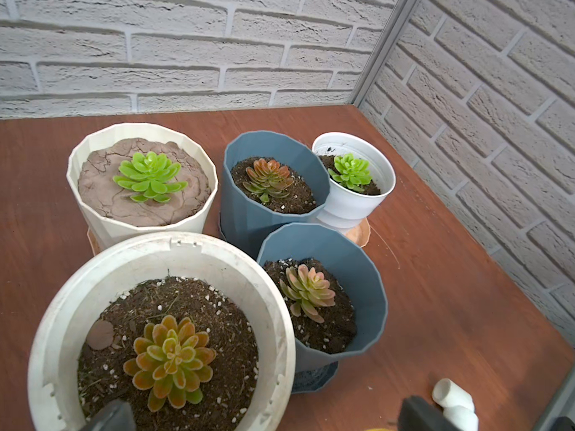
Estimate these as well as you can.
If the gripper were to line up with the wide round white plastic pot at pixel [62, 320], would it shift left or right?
Left
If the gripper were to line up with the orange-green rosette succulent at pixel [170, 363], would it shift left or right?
Left
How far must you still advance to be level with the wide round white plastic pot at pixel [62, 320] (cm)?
8.2 cm
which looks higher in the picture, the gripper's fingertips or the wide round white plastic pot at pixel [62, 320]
The wide round white plastic pot at pixel [62, 320]
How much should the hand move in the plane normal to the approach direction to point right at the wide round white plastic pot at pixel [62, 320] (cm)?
13.3 cm left, 3.4 cm down
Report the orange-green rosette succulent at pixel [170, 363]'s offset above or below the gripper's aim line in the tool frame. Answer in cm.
7.4 cm down
